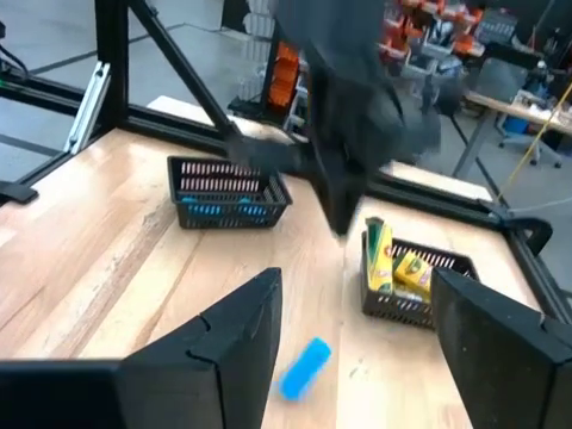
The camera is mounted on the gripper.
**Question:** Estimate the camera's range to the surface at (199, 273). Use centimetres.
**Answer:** It's about 46.0 centimetres away.

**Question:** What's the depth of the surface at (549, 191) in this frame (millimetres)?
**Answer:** It's roughly 3170 millimetres from the lens.

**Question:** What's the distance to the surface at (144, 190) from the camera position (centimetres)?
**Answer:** 56.9 centimetres or so.

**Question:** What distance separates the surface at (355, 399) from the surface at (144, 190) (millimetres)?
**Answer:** Estimated: 396 millimetres.

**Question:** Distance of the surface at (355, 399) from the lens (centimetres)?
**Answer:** Roughly 36.5 centimetres.

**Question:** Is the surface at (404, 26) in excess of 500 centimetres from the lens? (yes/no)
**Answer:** No.

